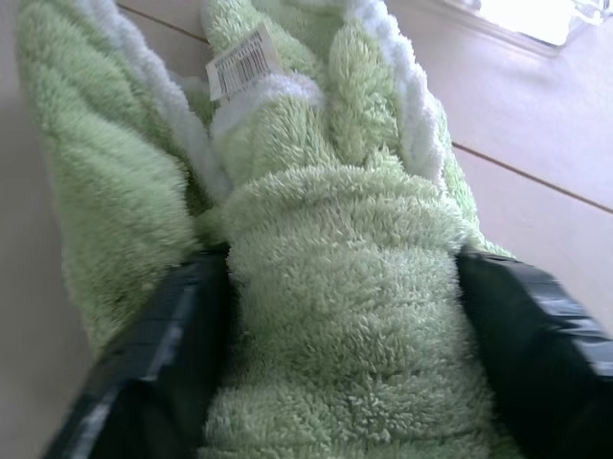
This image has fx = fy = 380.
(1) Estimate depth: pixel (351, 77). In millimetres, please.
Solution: Roughly 101 mm.
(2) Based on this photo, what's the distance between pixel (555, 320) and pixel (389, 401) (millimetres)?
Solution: Roughly 30 mm.
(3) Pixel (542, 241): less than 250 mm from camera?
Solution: Yep.
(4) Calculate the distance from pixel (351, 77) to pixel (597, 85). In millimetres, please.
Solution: Roughly 159 mm.
